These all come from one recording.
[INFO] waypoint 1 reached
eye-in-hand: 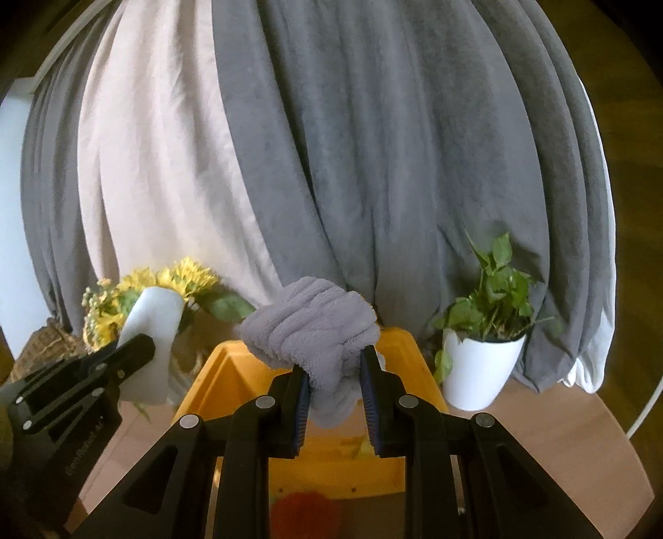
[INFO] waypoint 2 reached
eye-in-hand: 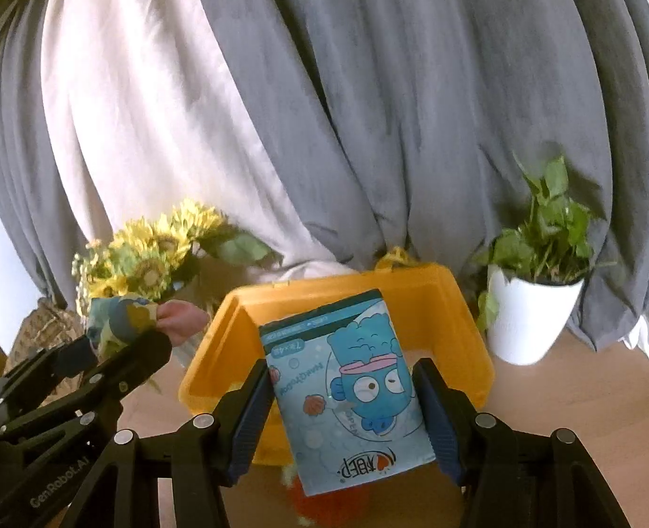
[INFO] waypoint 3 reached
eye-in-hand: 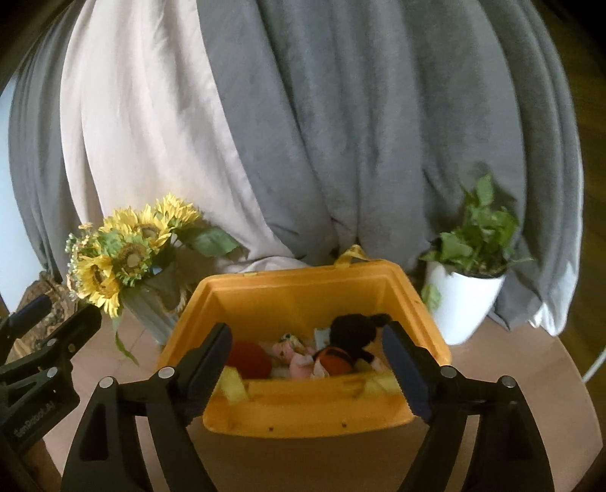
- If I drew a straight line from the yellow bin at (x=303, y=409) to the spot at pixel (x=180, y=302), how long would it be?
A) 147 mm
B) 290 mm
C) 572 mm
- B
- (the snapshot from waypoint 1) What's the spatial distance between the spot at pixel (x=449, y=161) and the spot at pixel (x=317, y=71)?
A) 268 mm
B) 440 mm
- A
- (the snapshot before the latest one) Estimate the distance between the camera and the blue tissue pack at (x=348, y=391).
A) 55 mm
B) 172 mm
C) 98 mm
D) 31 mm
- C
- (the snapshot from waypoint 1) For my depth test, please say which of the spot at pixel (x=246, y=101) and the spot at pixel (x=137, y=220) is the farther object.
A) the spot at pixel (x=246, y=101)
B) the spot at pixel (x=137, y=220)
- B
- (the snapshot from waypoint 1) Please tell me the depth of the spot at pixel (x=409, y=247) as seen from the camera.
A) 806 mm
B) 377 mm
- B
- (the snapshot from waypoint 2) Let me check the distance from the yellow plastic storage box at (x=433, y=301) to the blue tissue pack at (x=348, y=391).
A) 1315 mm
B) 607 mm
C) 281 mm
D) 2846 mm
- C
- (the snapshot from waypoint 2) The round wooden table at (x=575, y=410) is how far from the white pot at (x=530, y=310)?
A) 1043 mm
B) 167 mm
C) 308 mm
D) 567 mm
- B
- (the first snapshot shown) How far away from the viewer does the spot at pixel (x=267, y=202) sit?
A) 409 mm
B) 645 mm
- A
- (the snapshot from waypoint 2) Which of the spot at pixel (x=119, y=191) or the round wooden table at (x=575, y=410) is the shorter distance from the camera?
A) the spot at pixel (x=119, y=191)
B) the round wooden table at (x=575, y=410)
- B
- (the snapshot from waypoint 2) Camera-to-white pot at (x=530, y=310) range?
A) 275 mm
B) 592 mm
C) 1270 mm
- A
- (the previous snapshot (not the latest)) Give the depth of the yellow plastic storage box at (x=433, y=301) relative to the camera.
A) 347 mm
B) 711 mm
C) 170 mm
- A
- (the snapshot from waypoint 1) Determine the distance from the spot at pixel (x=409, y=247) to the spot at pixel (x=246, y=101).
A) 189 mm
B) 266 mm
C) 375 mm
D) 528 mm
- C
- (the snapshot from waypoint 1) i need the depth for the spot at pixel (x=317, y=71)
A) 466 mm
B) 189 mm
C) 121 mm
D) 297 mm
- D
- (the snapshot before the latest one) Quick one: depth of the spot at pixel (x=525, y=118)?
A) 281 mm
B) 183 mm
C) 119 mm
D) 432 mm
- A
